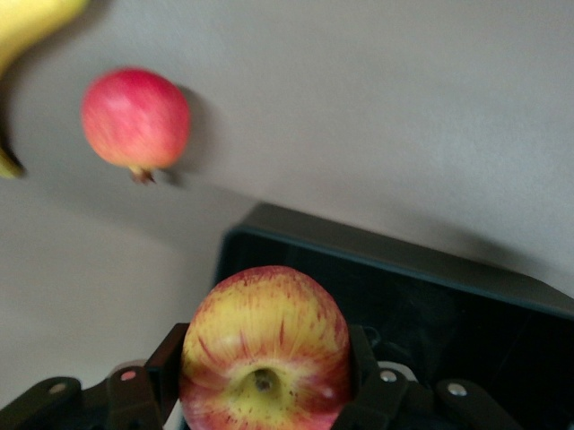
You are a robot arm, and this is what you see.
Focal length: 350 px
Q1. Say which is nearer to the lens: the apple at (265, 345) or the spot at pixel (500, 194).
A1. the apple at (265, 345)

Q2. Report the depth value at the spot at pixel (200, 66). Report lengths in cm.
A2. 29.4 cm

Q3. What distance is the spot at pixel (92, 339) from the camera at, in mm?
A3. 378 mm

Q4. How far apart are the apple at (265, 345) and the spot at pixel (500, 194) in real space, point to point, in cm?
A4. 28.8 cm

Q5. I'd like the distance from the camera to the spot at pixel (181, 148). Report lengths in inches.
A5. 11.0 in

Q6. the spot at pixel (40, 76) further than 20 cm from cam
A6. yes

